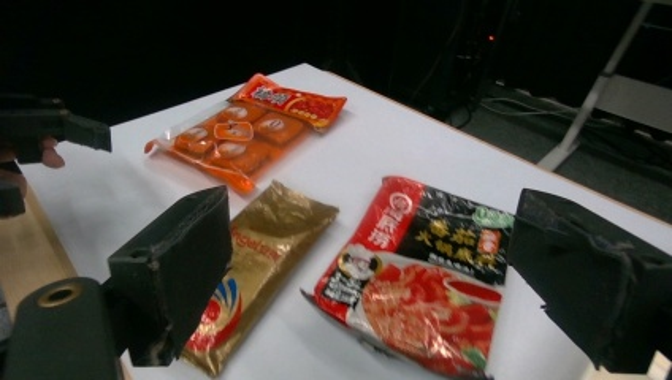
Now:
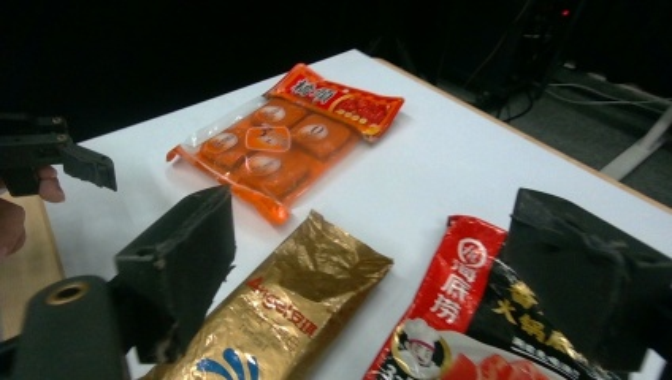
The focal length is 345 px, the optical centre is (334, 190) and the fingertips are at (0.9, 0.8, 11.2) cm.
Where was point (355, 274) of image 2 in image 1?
[309, 221]
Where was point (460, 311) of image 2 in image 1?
[390, 239]
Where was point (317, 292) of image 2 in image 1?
[280, 232]
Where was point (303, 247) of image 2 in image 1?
[267, 206]
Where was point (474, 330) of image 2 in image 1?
[401, 250]
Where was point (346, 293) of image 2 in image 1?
[303, 232]
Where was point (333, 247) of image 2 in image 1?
[292, 206]
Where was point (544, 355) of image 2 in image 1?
[451, 262]
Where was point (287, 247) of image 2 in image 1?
[255, 206]
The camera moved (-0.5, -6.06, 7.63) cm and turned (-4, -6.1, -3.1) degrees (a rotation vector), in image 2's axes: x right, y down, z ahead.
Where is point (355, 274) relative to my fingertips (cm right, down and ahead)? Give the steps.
In image 1: (309, 221)
Lens distortion: small
With the camera's turn undone = (309, 221) rotated by (4, 6.1, 3.1) degrees = (345, 196)
Parallax in y = 196 − 274 = -78 px
Pixels from centre = 196 − 190 = 6 px
Depth = (focal length × move down − pixels from centre × move ahead) ÷ parallax = (345 × (-6.06) − 6 × 7.63) ÷ (-78) = (-2090.7 − 45.78) ÷ (-78) = -2136.48 ÷ (-78) = 27.4 cm
Right of the camera = (x − centre x) × depth ÷ focal length = (355 − 334) × 27.4 ÷ 345 = 1.7 cm
Down from the camera = (y − centre y) × depth ÷ focal length = (274 − 190) × 27.4 ÷ 345 = 6.7 cm
From the fingertips = (right, down, depth) − fingertips = (1.7, 6.7, 27.4) − (0.9, 0.8, 11.2) = (0.8, 5.9, 16.2) cm
Between the fingers? no
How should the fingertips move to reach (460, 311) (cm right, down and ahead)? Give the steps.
In image 1: (390, 239)
Lens distortion: small
With the camera's turn undone = (390, 239) rotated by (4, 6.1, 3.1) degrees = (426, 219)
Parallax in y = 219 − 311 = -92 px
Pixels from centre = 219 − 190 = 29 px
Depth = (focal length × move down − pixels from centre × move ahead) ÷ parallax = (345 × (-6.06) − 29 × 7.63) ÷ (-92) = (-2090.7 − 221.27) ÷ (-92) = -2311.97 ÷ (-92) = 25.1 cm
Right of the camera = (x − centre x) × depth ÷ focal length = (460 − 334) × 25.1 ÷ 345 = 9.2 cm
Down from the camera = (y − centre y) × depth ÷ focal length = (311 − 190) × 25.1 ÷ 345 = 8.8 cm
From the fingertips = (right, down, depth) − fingertips = (9.2, 8.8, 25.1) − (0.9, 0.8, 11.2) = (8.3, 8.0, 13.9) cm
Between the fingers? no
